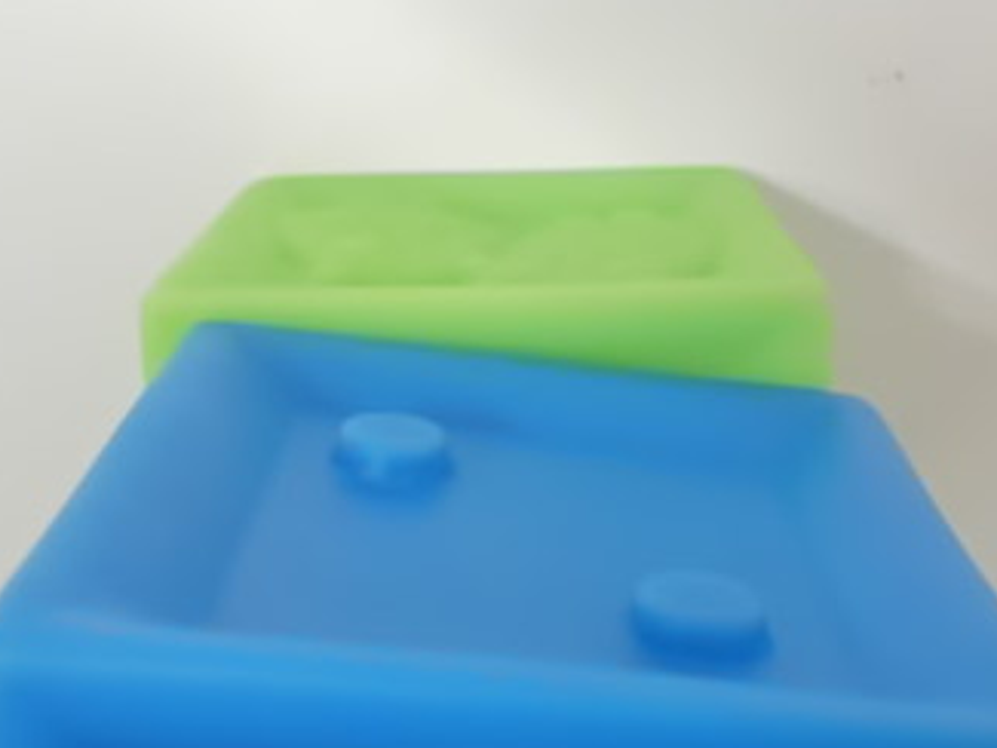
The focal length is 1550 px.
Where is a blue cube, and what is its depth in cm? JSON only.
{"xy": [461, 718], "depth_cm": 7.3}
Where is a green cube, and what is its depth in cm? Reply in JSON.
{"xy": [612, 268], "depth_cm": 12.9}
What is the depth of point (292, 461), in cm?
9.8
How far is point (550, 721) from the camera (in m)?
0.073
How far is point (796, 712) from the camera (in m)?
0.074
